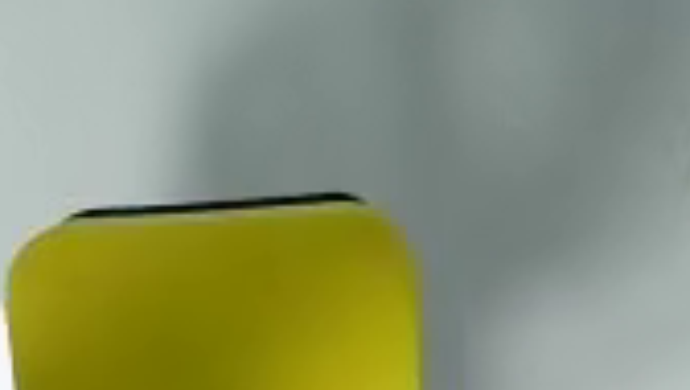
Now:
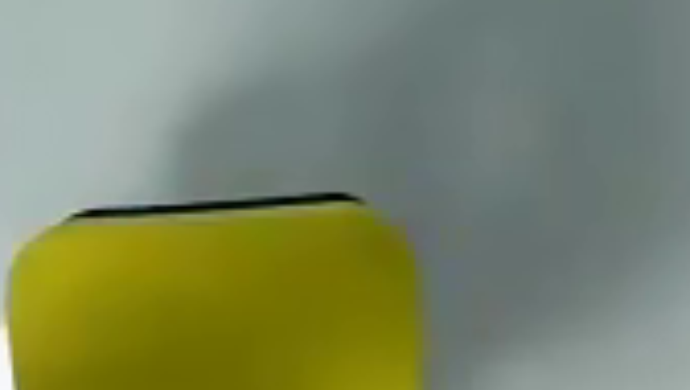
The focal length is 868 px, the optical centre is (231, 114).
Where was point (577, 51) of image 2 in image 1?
[399, 220]
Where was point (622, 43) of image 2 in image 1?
[449, 208]
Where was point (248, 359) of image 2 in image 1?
moved
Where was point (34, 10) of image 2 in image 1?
out of view
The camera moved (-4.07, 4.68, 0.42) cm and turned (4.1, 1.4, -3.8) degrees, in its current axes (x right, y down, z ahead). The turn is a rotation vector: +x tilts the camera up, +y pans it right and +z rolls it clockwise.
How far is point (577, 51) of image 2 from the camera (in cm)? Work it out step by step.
In image 1: (399, 220)
Lens distortion: too large to triangulate
Depth: about 16.0 cm
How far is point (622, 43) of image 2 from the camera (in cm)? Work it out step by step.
In image 1: (449, 208)
Lens distortion: too large to triangulate
Depth: about 16.0 cm
